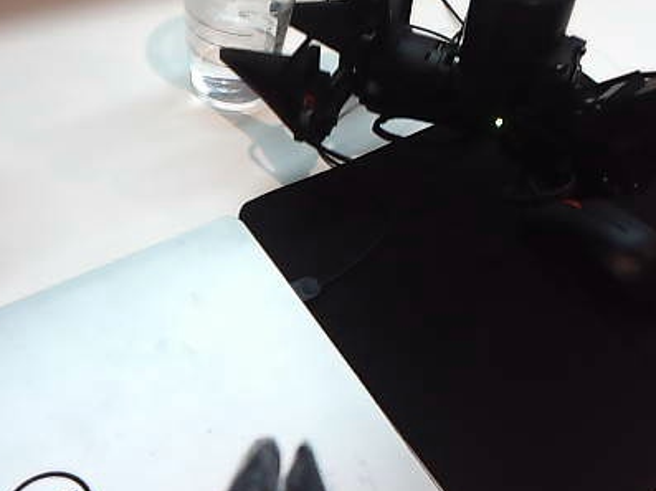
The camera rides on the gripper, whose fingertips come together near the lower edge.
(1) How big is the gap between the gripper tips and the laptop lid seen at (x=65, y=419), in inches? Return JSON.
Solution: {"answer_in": 12.5}
